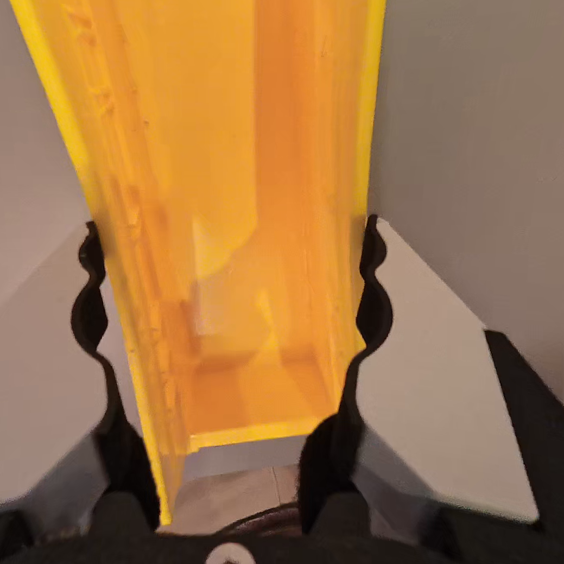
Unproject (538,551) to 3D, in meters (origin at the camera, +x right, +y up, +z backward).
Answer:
(0.032, -0.034, -0.061)

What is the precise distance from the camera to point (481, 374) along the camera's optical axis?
85mm

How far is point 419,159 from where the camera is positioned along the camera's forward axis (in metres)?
0.332

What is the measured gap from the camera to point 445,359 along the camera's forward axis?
0.088 m

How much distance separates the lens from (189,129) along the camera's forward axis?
9.00 inches

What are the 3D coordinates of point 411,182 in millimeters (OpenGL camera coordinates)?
(93, 76, -339)

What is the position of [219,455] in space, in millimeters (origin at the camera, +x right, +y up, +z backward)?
(-66, -168, -429)

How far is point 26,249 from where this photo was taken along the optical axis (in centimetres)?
31.2

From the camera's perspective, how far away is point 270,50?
0.702 ft

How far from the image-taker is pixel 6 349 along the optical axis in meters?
0.080

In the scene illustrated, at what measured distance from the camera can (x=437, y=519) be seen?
6.6 cm

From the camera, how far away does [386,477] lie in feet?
0.233
